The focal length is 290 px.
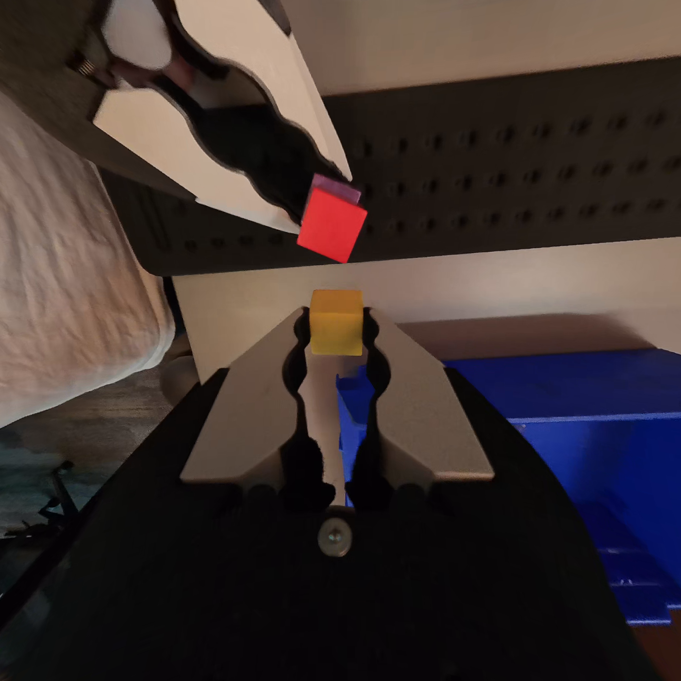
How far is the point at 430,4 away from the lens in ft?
0.559

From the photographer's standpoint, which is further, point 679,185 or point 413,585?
point 679,185

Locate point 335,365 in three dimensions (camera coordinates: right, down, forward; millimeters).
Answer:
(-4, 23, 265)

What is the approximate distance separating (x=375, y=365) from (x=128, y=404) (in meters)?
1.888

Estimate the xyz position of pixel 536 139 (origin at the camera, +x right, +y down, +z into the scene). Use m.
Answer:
(0.119, -0.122, 0.174)

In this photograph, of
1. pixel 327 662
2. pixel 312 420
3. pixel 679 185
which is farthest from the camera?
pixel 312 420

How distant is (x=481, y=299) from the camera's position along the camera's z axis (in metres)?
0.238

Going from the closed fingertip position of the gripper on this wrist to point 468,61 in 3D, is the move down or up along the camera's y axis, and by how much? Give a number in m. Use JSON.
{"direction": "up", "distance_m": 0.161}

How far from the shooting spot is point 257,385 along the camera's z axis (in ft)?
0.287

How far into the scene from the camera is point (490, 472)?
0.064m

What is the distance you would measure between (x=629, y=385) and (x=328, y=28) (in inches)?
11.75

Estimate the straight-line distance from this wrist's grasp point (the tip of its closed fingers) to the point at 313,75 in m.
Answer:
0.160

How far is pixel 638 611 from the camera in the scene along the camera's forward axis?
0.775 feet

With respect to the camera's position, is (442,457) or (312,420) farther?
(312,420)

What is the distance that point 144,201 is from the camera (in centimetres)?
19.5

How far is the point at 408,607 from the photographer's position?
4.2 centimetres

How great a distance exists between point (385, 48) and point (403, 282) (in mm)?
148

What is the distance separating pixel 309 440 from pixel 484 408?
23.7 cm

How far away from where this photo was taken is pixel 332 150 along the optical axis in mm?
145

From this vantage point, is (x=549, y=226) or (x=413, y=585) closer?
(x=413, y=585)

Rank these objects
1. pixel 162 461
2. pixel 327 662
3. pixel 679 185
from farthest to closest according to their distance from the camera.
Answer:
pixel 679 185
pixel 162 461
pixel 327 662

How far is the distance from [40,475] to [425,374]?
2.658 meters

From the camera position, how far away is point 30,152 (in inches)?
9.11

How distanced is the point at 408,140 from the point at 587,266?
0.173m

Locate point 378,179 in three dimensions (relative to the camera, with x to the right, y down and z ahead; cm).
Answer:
(2.5, -10.4, 18.5)

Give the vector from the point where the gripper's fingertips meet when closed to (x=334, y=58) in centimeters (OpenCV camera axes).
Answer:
(-0.3, -16.4, 2.9)

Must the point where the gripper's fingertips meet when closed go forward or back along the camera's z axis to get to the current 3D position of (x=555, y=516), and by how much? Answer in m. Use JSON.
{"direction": "back", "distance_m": 0.096}
